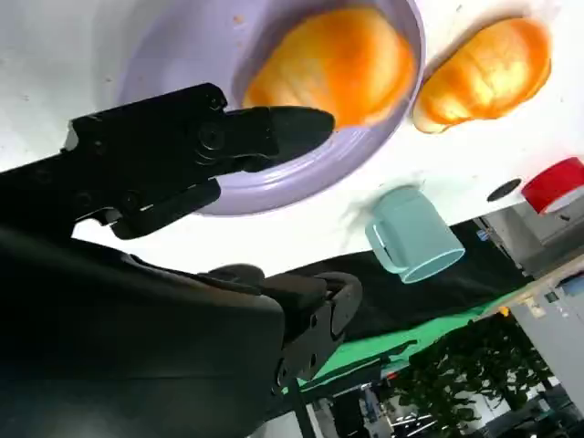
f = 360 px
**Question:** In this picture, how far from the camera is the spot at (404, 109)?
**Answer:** 26.1 centimeters

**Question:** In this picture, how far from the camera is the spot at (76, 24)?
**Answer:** 16.1 centimeters

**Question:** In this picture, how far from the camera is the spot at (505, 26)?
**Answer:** 24.3 centimeters

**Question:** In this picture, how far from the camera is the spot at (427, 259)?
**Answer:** 39.1 centimeters

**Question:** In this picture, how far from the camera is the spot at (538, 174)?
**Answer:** 56.1 centimeters

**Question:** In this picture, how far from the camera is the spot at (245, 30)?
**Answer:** 19.2 centimeters

